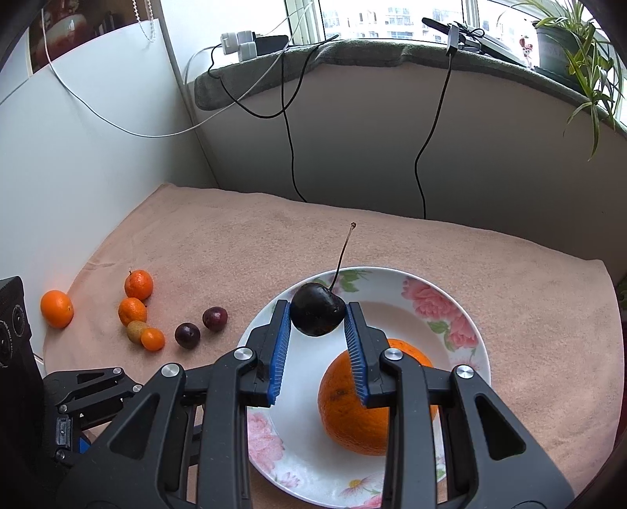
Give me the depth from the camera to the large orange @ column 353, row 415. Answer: 3.8 inches.
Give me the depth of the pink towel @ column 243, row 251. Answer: 10.7 inches.
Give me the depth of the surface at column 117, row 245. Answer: 13.0 inches.
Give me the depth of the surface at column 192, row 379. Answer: 2.5 inches.
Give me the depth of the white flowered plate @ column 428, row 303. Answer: 6.5 inches.
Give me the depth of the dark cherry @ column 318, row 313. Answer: 4.3 inches.
